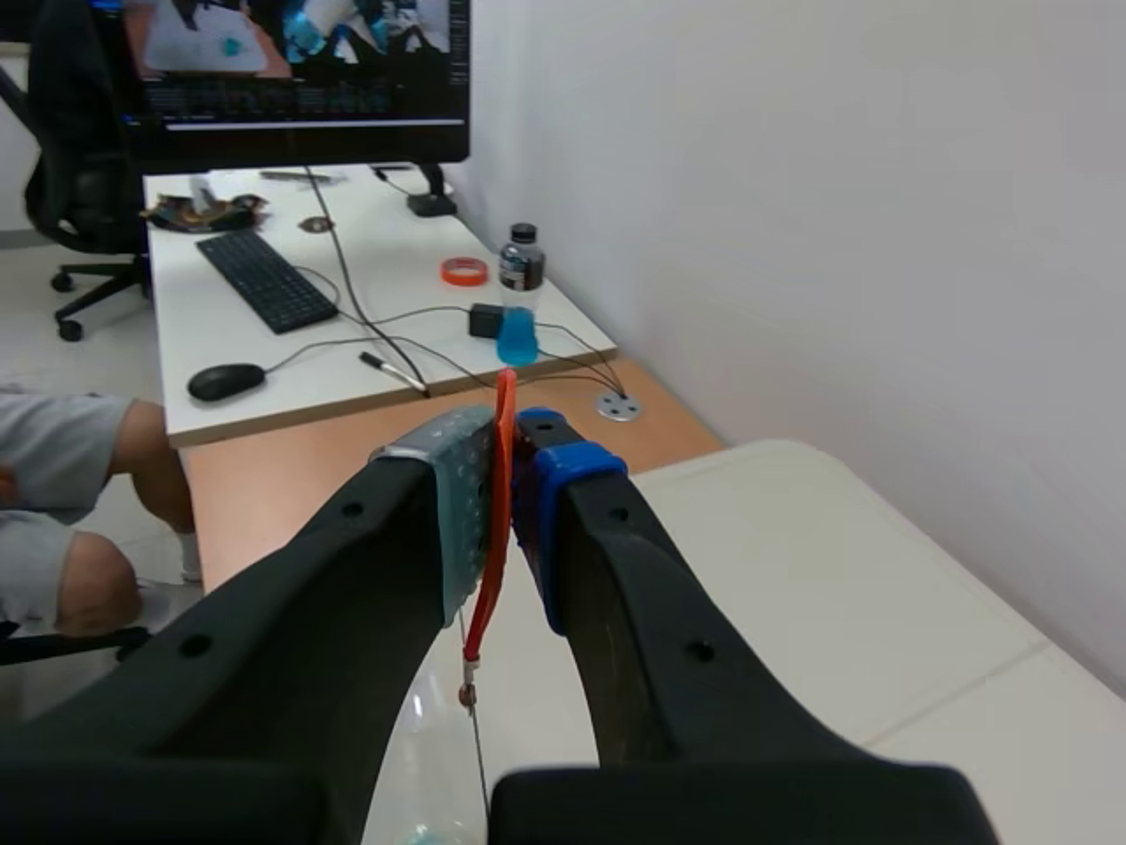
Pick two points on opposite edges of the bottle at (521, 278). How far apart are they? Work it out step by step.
True size ≈ 22.4 cm
Opposite edges: (520, 365), (523, 224)
Size in the image = √((523 - 520)² + (365 - 224)²) = 141 px
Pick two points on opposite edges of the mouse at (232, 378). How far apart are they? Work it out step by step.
True size ≈ 9.8 cm
Opposite edges: (191, 392), (261, 369)
Size in the image = √((261 - 191)² + (392 - 369)²) = 74 px
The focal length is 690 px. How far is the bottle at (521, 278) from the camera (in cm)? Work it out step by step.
Distance = focal length × true size / size in the image = 690 × 22.4 / 141 = 109.6 cm
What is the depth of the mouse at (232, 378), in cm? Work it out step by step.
Distance = focal length × true size / size in the image = 690 × 9.8 / 74 = 91.4 cm
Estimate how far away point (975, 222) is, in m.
0.61
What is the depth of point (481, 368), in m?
1.08
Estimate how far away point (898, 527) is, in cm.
58.4
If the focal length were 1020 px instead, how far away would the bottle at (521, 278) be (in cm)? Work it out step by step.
Distance = focal length × true size / size in the image = 1020 × 22.4 / 141 = 162.0 cm
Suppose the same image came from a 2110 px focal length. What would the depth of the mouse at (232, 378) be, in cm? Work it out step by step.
Distance = focal length × true size / size in the image = 2110 × 9.8 / 74 = 279.4 cm
